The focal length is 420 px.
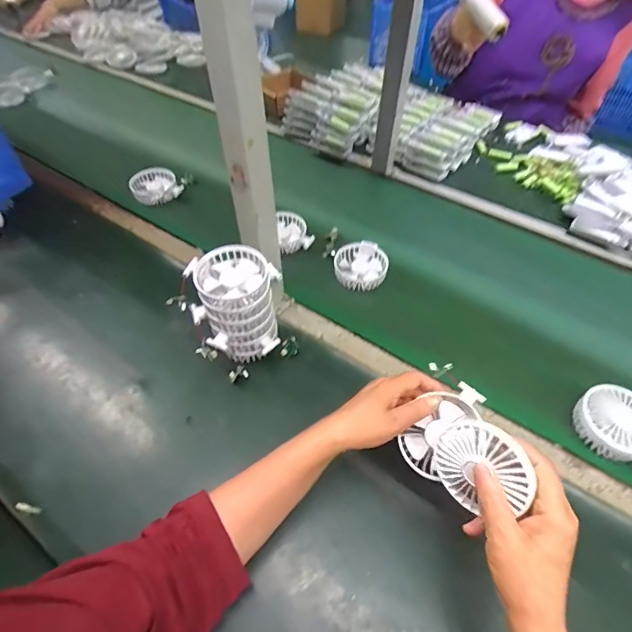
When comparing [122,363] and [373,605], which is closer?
[373,605]

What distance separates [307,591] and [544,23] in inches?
49.43

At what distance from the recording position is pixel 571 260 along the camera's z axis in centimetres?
78.5

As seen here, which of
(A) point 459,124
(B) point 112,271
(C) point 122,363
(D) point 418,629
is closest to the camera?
(D) point 418,629

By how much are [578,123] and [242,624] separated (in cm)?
140.5

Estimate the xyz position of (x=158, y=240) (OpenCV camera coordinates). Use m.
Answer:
(-0.301, -0.144, 0.792)

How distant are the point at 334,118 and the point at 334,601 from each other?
2.897 ft

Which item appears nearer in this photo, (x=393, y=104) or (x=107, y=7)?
(x=393, y=104)

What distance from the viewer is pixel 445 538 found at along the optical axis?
46.2cm

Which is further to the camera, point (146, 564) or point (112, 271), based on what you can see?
point (112, 271)

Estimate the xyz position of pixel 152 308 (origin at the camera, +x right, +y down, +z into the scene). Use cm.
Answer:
(-26.3, -1.2, 66.9)

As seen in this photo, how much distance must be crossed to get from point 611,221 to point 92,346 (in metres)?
0.902

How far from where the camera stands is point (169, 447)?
0.551 meters

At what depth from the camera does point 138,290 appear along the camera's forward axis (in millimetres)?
697

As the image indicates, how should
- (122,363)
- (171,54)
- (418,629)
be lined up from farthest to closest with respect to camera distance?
(171,54) > (122,363) > (418,629)

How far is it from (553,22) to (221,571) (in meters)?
1.283

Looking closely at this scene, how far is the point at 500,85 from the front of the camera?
3.543 ft

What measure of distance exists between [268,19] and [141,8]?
2.881 ft

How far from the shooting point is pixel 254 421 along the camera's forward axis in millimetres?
573

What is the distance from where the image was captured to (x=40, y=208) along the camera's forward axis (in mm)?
781

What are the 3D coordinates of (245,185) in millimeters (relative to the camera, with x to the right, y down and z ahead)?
(-83, -154, 490)

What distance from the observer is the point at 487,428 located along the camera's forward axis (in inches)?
13.85

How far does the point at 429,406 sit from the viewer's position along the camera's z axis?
0.440 meters
